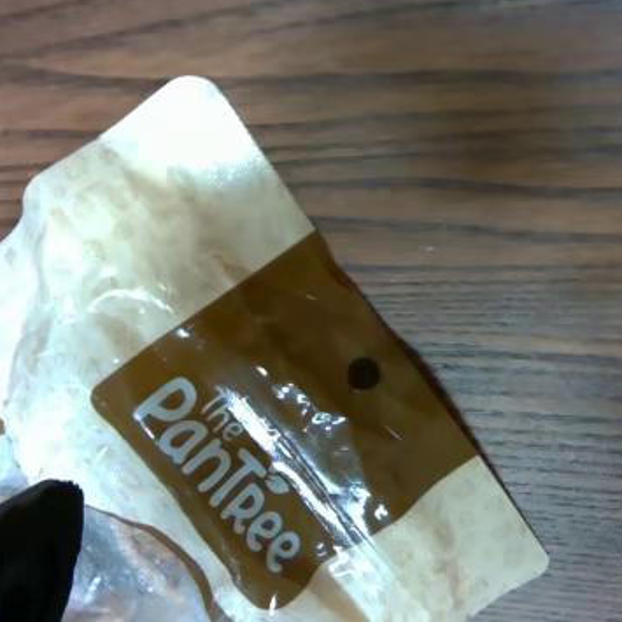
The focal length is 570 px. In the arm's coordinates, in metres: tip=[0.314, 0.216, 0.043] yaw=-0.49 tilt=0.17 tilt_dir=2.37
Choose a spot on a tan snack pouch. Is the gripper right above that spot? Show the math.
Tan snack pouch: at (165, 365)
Going straight down, the gripper lands at: (388, 378)
Error right in the image: about -0.052 m
Error up in the image: about 0.005 m
Image right, in the arm's axes = (cos(yaw), sin(yaw)) = (cos(-0.49), sin(-0.49)) = (0.882, -0.471)
Image up, in the arm's axes = (-sin(yaw), cos(yaw)) = (0.471, 0.882)
Move = error right * image right + error up * image up = -0.052 * (0.882, -0.471) + 0.005 * (0.471, 0.882) = (-0.044, 0.029) m
Goal = tip + move = (0.314, 0.216) + (-0.044, 0.029) = (0.270, 0.245) m
Distance to move = sqrt((-0.044)^2 + 0.029^2) = 0.053 m
Lined up (within 0.02 m)? 0.053 >= 0.02, so no
